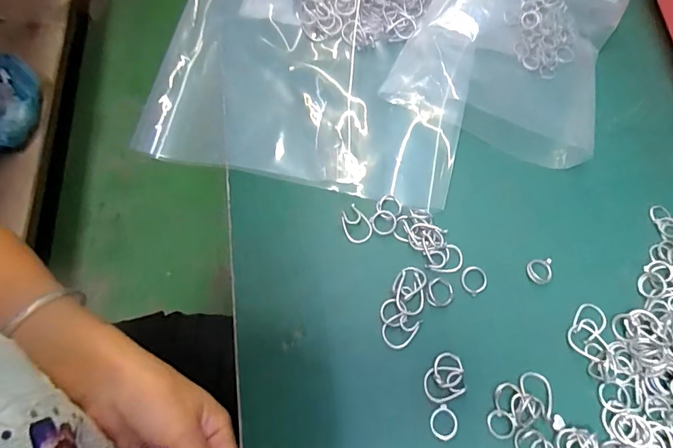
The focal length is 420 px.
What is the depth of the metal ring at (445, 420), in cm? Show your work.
Opposite edges: (444, 403), (444, 442)
Actual size ≈ 2.7 cm
Size in pixels = 442 − 403 = 39 px
Distance = focal length × actual size / size in pixels = 420 × 2.7 / 39 = 29.1 cm
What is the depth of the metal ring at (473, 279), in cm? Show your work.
Opposite edges: (473, 265), (473, 296)
Actual size ≈ 2.4 cm
Size in pixels = 296 − 265 = 31 px
Distance = focal length × actual size / size in pixels = 420 × 2.4 / 31 = 32.5 cm
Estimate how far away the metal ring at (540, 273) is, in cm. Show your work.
Opposite edges: (539, 258), (539, 285)
Actual size ≈ 2.2 cm
Size in pixels = 285 − 258 = 27 px
Distance = focal length × actual size / size in pixels = 420 × 2.2 / 27 = 34.2 cm
